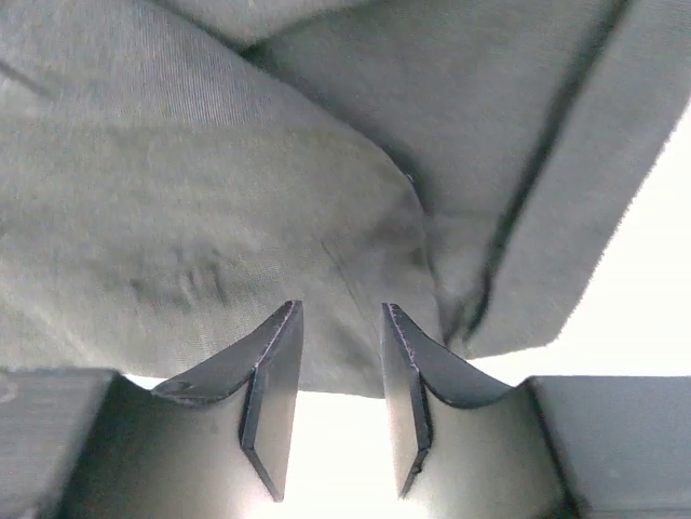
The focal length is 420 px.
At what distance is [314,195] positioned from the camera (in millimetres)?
140

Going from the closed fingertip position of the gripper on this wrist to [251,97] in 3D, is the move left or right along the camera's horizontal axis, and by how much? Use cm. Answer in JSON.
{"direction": "left", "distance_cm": 2.6}

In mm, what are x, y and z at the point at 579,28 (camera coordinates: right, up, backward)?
(66, 65, -119)

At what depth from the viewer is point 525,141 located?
140 millimetres

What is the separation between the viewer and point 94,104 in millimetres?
122

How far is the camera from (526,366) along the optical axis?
195 millimetres

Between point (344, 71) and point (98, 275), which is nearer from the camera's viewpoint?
point (344, 71)

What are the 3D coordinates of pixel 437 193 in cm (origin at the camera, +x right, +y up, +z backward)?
(3.2, 2.3, -15.0)

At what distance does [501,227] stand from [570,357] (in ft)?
0.28

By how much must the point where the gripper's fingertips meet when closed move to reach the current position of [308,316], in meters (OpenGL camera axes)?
(-0.012, -0.003, -0.009)

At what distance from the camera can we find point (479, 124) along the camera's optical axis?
0.14 meters

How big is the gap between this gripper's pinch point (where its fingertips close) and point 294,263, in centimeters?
2.3

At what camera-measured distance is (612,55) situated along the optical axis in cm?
12.1

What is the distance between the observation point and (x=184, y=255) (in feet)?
0.51

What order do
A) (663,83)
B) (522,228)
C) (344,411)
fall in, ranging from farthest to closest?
1. (344,411)
2. (522,228)
3. (663,83)

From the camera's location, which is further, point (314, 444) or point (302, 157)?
point (314, 444)

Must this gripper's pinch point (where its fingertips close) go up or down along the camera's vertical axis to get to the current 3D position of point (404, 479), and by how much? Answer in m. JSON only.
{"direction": "down", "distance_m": 0.027}

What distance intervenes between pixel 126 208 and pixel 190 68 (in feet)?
0.17

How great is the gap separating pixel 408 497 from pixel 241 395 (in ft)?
0.14

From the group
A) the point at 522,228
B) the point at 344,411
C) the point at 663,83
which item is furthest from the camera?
the point at 344,411

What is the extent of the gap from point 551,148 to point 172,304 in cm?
14.7

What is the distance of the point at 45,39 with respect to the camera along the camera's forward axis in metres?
0.11

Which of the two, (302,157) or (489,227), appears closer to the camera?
(302,157)

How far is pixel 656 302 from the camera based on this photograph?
17.7 cm

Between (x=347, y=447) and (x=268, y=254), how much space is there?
0.13 meters

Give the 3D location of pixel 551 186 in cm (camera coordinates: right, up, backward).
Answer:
(7.0, 2.5, -14.5)

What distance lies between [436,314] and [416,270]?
19 millimetres
